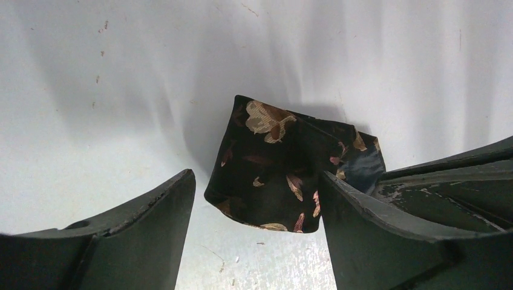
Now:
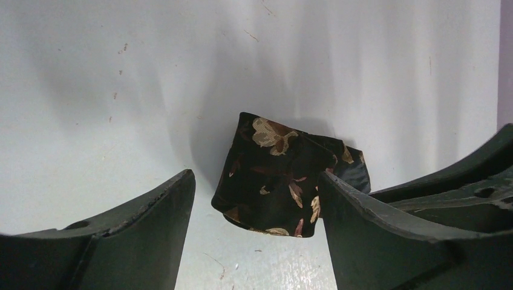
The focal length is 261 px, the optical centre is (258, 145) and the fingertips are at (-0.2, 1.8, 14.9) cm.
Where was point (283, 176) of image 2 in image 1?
[280, 166]
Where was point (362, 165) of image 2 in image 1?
[377, 153]
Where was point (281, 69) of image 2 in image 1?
[284, 46]
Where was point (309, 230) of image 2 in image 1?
[311, 225]
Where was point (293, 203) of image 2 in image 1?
[291, 196]
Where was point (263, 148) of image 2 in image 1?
[257, 135]
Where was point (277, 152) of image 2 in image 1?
[272, 139]
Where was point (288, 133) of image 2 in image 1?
[285, 117]
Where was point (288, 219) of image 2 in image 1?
[286, 214]
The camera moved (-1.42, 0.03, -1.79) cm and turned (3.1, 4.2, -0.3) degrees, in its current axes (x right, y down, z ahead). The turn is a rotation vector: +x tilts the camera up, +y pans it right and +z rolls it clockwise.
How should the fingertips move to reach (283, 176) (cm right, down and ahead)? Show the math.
Match in image 1: (280, 166)
Lens distortion: small
With the camera's turn undone = (280, 166) rotated by (-3.1, -4.2, 0.3) degrees = (261, 180)
Disparity in x = 261 - 283 = -22 px
Pixels from centre = 261 - 258 = 3 px
Depth = (focal length · move right - pixels from centre · move ahead) / disparity = (261 · (-1.42) - 3 · (-1.79)) / (-22) = (-370.62 - (-5.37)) / (-22) = -365.25 / (-22) = 16.6 cm
Right of the camera = (x - centre x) · depth / focal length = (283 - 258) · 16.6 / 261 = 1.6 cm
Down from the camera = (y - centre y) · depth / focal length = (176 - 145) · 16.6 / 261 = 2.0 cm
From the fingertips = (right, down, depth) - fingertips = (1.6, 2.0, 16.6) - (-0.2, 1.8, 14.9) = (1.8, 0.2, 1.7) cm
Between the fingers? maybe
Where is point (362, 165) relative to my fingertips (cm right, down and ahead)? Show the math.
Match in image 1: (377, 153)
Lens distortion: small
With the camera's turn undone = (377, 153) rotated by (-3.1, -4.2, 0.3) degrees = (355, 167)
Disparity in x = 355 - 362 = -7 px, too small to triangulate
Depth by eye ≈ 27.9 cm
Right of the camera = (x - centre x) · depth / focal length = (362 - 258) · 27.9 / 261 = 11.1 cm
Down from the camera = (y - centre y) · depth / focal length = (165 - 145) · 27.9 / 261 = 2.1 cm
From the fingertips = (right, down, depth) - fingertips = (11.1, 2.1, 27.9) - (-0.2, 1.8, 14.9) = (11.3, 0.3, 13.0) cm
Between the fingers? no
